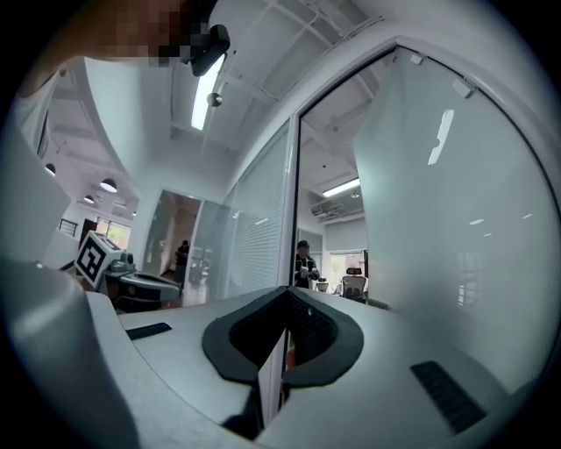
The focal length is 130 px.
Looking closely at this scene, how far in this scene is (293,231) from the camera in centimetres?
64.1

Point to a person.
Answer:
(303, 262)

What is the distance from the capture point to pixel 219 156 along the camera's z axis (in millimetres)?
2649

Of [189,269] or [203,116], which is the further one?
[189,269]

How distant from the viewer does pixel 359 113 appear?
58.93 inches

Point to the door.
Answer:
[455,228]

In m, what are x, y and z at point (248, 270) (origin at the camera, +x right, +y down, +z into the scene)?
(-0.248, 0.356, 0.909)

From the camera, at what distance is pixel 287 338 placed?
1.528ft

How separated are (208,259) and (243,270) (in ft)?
5.172

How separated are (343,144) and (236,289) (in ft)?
9.105

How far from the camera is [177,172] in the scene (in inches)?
81.84

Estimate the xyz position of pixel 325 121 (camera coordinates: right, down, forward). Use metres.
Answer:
(0.701, -1.636, 1.806)

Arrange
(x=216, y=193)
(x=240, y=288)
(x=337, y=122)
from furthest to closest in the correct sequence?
(x=216, y=193), (x=337, y=122), (x=240, y=288)

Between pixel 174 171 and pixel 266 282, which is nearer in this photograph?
pixel 266 282

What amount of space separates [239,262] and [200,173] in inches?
89.40

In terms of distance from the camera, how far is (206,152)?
8.101 ft

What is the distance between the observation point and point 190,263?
1963mm

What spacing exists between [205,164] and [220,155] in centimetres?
42.4

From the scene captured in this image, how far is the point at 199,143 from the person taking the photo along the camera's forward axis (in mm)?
2380
